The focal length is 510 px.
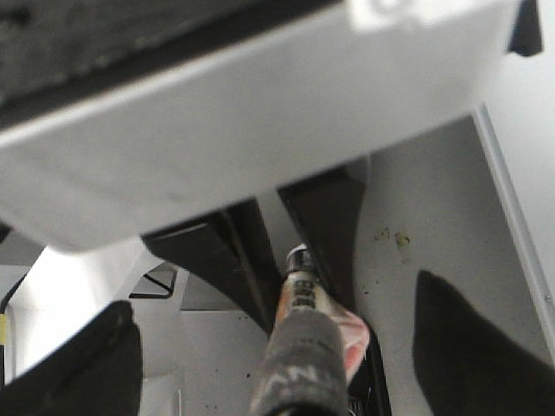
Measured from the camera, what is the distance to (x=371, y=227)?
120.6 centimetres

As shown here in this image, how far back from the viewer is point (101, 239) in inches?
2.81

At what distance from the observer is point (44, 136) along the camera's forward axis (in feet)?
0.177

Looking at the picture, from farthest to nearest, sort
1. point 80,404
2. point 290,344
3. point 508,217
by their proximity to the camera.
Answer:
point 508,217, point 290,344, point 80,404

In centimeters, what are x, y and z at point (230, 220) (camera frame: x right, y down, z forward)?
(-1.3, 0.3, 14.2)

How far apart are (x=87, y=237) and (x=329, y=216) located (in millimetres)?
78

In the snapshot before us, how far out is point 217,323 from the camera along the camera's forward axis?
2.251 feet

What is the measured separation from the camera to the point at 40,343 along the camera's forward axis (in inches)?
21.49

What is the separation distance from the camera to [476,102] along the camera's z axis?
0.204 ft

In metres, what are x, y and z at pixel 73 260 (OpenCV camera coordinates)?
(-0.207, 0.053, 0.522)

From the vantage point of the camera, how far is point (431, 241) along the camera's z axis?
1154 mm

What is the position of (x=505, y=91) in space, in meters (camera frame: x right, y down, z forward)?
(0.195, -0.100, 0.443)

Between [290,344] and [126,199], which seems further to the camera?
[290,344]

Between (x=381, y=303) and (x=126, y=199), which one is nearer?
(x=126, y=199)

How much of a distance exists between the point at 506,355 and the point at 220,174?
56 mm

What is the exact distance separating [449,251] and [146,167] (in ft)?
3.763

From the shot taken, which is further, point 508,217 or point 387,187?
point 387,187

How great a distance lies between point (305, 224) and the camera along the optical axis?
5.46 inches

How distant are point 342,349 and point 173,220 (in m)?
0.068

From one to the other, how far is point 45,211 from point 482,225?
1170mm

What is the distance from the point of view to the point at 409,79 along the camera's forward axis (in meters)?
0.057

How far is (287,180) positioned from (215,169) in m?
0.011

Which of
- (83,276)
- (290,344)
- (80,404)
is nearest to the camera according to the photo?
(80,404)
